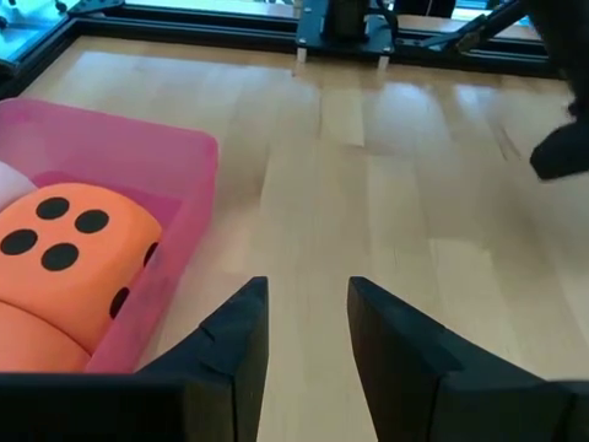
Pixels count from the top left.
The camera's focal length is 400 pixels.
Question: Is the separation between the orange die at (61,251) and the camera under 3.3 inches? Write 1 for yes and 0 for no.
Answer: 0

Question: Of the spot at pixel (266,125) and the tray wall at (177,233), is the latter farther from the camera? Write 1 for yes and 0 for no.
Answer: 0

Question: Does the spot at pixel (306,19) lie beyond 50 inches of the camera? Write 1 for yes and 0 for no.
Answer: 0

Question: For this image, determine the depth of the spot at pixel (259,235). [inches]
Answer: 13.2

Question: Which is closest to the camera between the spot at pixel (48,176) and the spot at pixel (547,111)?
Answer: spot at pixel (48,176)

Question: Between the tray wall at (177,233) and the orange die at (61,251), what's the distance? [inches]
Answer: 2.8

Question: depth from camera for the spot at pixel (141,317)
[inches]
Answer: 8.8

